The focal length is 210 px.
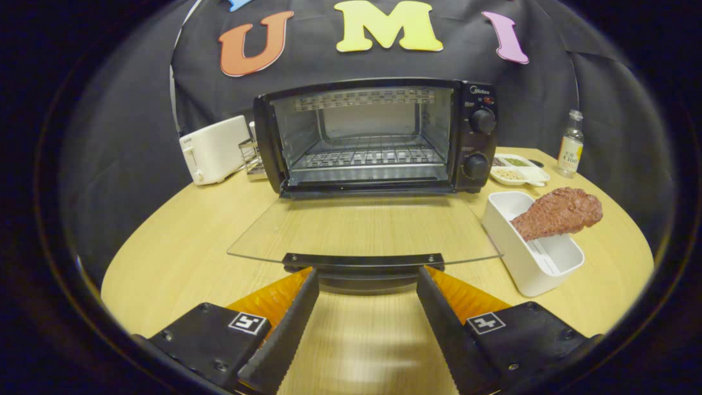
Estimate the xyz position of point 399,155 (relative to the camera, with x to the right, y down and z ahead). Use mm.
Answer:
(83, -82, 341)

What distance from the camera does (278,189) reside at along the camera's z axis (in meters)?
0.313

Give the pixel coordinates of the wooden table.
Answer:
[173,258]

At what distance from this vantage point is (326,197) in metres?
0.342

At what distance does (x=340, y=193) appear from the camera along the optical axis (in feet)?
0.996

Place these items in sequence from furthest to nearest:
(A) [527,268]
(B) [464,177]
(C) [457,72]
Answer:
(C) [457,72] > (B) [464,177] > (A) [527,268]

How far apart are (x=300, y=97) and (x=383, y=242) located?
24.1 cm

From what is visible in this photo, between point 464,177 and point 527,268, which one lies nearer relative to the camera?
point 527,268

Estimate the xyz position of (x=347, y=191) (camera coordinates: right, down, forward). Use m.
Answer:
(-0.005, -0.010, 0.303)

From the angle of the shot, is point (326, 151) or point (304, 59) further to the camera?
point (304, 59)

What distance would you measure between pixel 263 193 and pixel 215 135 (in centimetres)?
24.0

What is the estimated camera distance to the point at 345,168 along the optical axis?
328 millimetres

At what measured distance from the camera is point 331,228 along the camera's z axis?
0.270 metres

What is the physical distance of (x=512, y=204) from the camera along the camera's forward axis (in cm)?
21.6

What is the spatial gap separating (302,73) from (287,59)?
93 millimetres

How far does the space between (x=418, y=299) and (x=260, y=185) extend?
387mm

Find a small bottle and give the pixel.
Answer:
[571,145]

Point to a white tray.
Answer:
[531,249]

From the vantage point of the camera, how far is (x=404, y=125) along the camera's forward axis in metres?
0.440

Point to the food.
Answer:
(560, 213)

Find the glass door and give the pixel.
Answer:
(365, 230)

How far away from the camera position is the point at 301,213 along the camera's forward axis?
1.012 feet

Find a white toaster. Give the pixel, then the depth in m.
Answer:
(214, 150), 0.420 m
